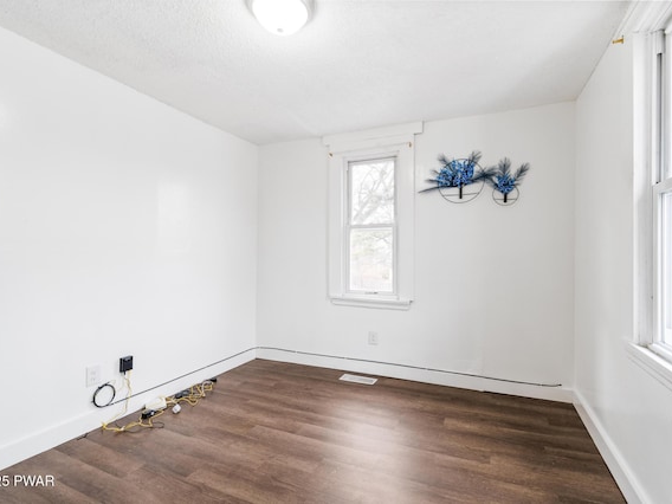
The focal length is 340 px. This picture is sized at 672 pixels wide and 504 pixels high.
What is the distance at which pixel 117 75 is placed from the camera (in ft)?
8.07

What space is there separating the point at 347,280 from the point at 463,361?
4.51 ft

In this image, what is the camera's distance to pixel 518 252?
115 inches

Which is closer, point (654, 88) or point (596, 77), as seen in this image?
point (654, 88)

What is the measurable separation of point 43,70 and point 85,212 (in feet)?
2.92

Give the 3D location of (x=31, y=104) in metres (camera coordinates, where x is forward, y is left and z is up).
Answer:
(2.10, 1.84, 0.89)

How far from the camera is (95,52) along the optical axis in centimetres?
219

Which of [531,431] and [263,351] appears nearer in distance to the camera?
[531,431]

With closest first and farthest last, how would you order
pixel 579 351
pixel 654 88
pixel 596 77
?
pixel 654 88 → pixel 596 77 → pixel 579 351

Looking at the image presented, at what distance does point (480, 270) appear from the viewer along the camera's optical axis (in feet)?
9.96

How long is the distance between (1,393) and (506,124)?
4.02 metres

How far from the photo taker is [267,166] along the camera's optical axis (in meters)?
3.99

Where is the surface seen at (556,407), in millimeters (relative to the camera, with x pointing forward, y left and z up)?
(2654, -1755, -1237)

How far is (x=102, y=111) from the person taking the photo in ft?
8.07

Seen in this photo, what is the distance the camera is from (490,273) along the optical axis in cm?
300

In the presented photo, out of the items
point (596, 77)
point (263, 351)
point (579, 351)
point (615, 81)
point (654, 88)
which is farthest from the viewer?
point (263, 351)

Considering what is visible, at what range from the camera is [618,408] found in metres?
1.83

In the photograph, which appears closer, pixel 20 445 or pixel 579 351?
pixel 20 445

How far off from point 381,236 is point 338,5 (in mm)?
2149

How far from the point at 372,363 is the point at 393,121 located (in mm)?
2408

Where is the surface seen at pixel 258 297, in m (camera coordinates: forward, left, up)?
(4.02, 0.91, -0.54)

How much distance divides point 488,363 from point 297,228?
7.68 feet

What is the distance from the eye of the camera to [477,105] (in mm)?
2865
